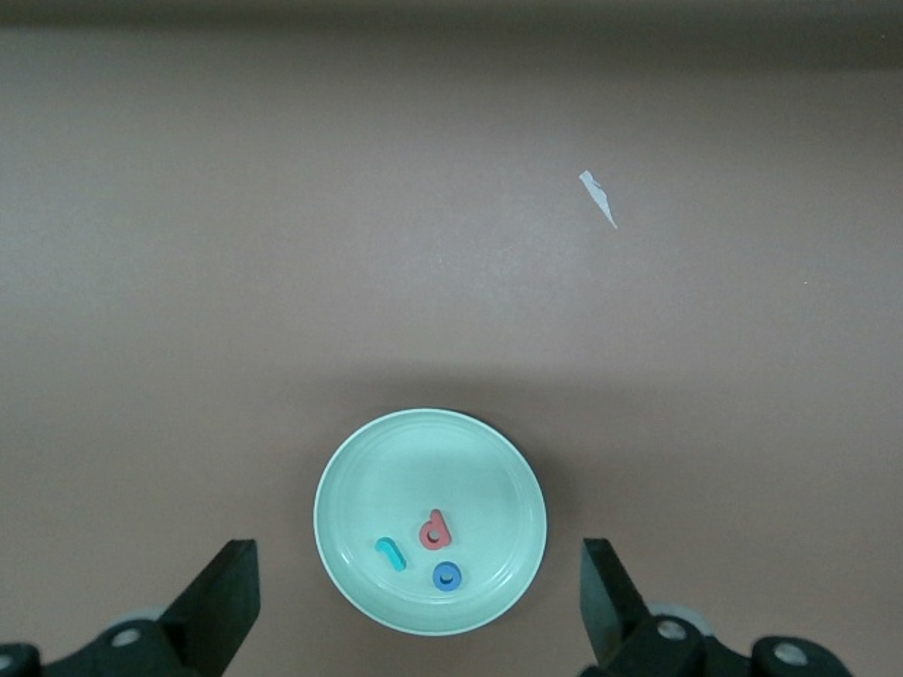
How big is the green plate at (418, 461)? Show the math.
Real size ≈ 19.6 cm
Opposite edges: (315, 522), (545, 522)
Size in pixels = 545 - 315 = 230 px
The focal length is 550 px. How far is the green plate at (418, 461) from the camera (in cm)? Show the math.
Distance from the camera = focal length × real size / size in pixels = 550 × 19.6 / 230 = 46.9 cm
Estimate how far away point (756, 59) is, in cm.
43.6
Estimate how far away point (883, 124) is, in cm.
43.2
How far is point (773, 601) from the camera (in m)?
0.464
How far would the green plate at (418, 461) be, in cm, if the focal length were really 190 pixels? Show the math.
Distance from the camera = focal length × real size / size in pixels = 190 × 19.6 / 230 = 16.2 cm
